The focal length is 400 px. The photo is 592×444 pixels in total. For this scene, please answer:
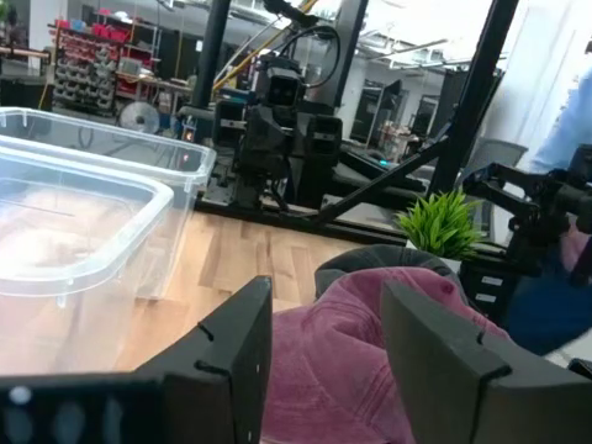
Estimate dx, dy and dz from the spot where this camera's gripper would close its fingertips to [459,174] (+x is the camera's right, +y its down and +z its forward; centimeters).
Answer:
(25.8, -9.8, 54.5)

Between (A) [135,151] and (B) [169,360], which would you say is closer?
(B) [169,360]

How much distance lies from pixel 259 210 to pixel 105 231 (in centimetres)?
40.3

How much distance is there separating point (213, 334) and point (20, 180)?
14.04 inches

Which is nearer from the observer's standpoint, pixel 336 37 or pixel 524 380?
pixel 524 380

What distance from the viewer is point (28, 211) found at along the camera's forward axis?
0.35 m

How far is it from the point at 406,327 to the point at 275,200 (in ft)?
2.25

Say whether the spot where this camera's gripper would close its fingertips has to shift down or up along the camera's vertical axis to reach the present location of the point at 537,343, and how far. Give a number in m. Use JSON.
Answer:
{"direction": "down", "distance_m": 0.210}

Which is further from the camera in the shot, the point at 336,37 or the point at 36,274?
the point at 336,37

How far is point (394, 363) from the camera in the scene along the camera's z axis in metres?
0.10

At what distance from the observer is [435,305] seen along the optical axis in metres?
0.09

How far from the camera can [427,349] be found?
77 millimetres

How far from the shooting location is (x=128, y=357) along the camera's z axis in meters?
0.33

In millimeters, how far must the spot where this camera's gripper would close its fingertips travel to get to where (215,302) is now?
349

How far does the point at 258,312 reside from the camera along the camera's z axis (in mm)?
81

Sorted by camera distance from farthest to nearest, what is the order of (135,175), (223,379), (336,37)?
(336,37) → (135,175) → (223,379)

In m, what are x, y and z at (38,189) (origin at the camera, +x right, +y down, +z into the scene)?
(-0.224, -0.028, 0.346)

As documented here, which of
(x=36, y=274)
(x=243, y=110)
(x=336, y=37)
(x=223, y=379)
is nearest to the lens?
(x=223, y=379)

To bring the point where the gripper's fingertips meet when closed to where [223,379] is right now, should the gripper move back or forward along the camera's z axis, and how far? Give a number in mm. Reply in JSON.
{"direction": "back", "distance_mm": 53}

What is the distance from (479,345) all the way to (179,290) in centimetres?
41.6

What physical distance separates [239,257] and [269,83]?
0.26 metres

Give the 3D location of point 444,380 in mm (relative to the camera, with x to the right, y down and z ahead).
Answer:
(27, 28, 71)

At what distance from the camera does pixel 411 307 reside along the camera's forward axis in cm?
8.6

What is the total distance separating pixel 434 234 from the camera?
53.2cm

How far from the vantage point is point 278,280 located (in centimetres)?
51.7

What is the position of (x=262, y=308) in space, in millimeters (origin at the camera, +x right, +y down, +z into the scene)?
(-7, 18, 84)

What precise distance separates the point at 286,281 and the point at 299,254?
10.0 cm
